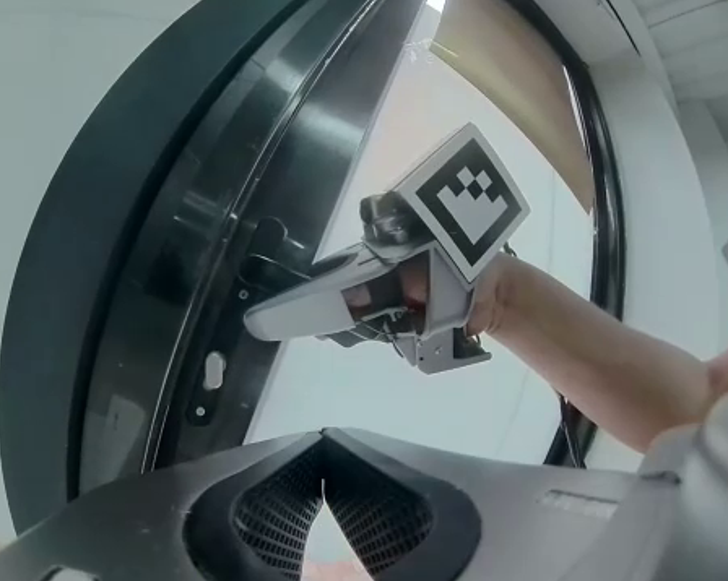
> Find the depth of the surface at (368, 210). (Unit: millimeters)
172 millimeters
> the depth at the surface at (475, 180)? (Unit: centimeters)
13.1 centimeters
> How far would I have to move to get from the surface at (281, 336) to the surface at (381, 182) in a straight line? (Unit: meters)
0.206 meters
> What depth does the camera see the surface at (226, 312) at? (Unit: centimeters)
17.8 centimeters
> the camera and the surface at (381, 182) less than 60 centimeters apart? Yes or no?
Yes
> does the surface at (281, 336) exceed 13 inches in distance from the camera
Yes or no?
No
